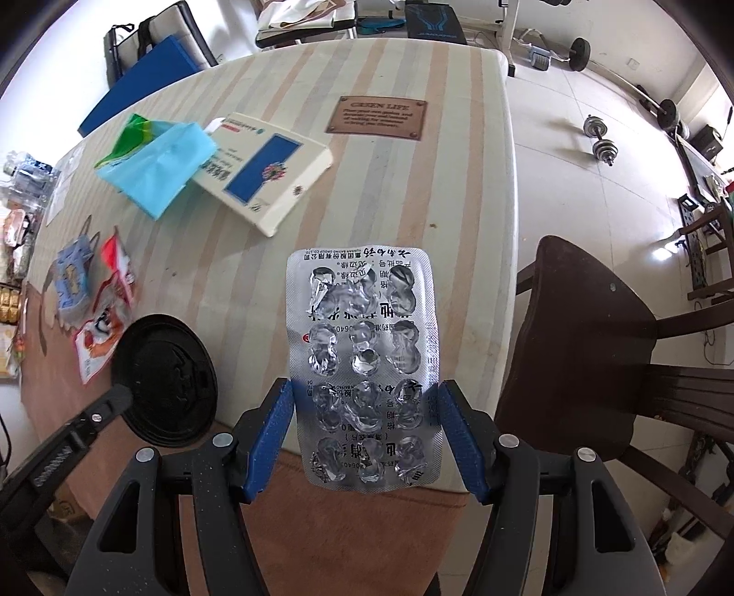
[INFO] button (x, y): not in the image
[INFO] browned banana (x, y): no browned banana in view
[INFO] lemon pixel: not found
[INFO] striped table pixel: (367, 137)
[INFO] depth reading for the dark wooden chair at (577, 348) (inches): 16.6
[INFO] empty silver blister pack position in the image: (362, 339)
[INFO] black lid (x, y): (169, 370)
